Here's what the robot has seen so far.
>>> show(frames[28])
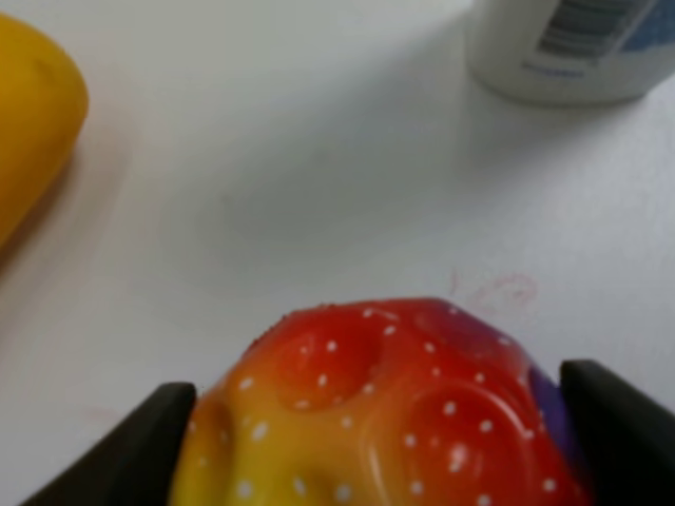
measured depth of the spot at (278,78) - 16 cm.
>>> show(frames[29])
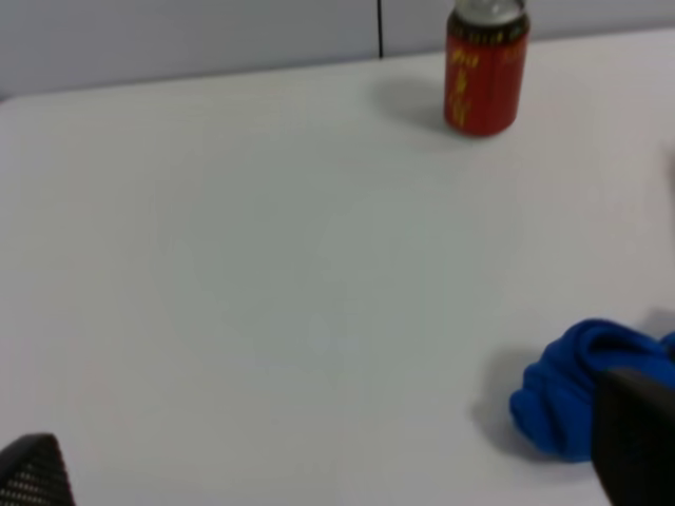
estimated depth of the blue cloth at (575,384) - 36 cm.
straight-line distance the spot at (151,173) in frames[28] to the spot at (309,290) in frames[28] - 5 cm.
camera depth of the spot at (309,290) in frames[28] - 15 cm.
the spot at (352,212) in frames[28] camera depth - 15 cm.
